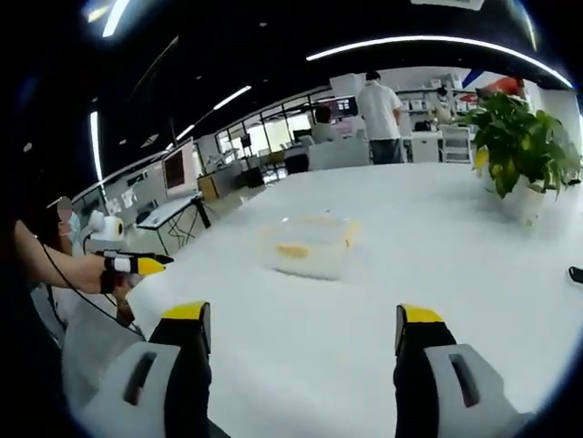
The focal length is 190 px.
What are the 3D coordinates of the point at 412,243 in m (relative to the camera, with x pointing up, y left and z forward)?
(-0.043, -0.239, 0.356)

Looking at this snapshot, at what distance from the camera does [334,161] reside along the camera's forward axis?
4.752 ft

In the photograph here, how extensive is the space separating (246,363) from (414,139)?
10.083 feet

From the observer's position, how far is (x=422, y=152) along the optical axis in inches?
90.71

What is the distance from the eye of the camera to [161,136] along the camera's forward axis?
4.461 meters

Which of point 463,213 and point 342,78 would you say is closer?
point 463,213

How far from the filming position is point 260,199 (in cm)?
95.3

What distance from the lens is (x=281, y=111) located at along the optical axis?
547.0 cm

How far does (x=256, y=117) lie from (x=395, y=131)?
5.029 m

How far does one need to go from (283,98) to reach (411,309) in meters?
6.665

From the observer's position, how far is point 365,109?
2113 mm

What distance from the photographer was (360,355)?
19.2cm

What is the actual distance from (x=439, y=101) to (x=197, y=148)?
283.79 inches

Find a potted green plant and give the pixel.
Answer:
[523,147]

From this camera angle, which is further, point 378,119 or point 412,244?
point 378,119

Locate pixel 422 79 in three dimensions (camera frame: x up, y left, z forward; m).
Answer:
(4.093, -3.538, 3.518)

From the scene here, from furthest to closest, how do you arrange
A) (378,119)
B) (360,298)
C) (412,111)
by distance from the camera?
(412,111), (378,119), (360,298)

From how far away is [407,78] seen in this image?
373.5 cm
